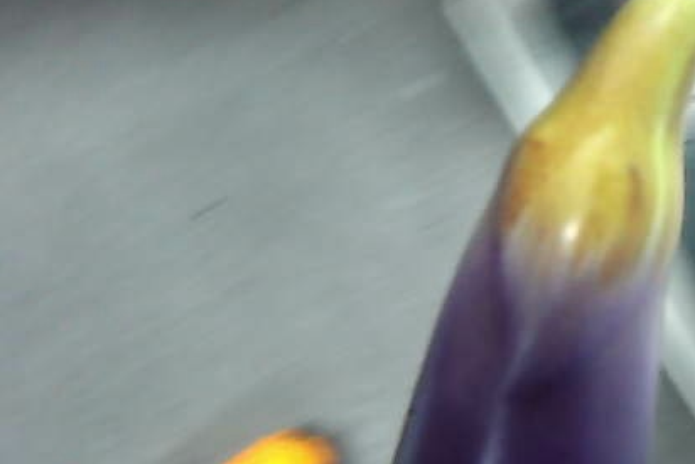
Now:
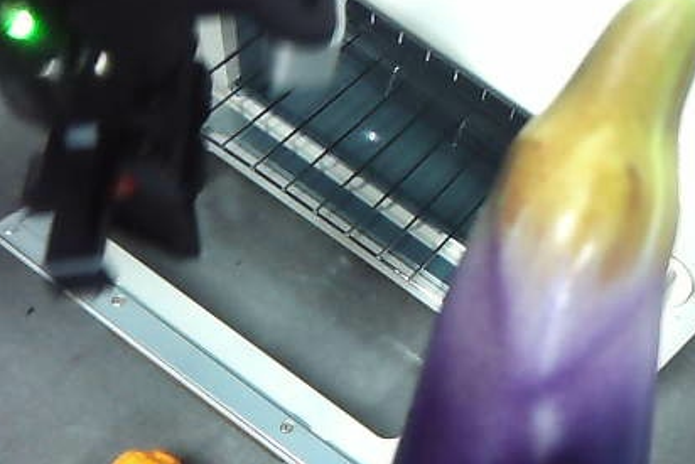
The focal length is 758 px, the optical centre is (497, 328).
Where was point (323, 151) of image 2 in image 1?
hidden
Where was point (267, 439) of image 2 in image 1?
hidden
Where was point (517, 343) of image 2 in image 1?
moved
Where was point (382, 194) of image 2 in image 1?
hidden
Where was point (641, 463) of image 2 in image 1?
on the gripper
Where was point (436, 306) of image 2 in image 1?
hidden
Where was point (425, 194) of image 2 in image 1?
hidden
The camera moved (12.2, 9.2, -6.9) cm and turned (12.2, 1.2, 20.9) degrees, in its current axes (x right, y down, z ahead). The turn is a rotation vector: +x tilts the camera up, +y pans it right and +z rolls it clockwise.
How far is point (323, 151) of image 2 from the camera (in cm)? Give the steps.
Match in image 1: hidden, so can't triangulate
Depth by eye ≈ 49.9 cm
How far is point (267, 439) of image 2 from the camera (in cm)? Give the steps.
Match in image 1: hidden, so can't triangulate
Depth by eye ≈ 44.8 cm
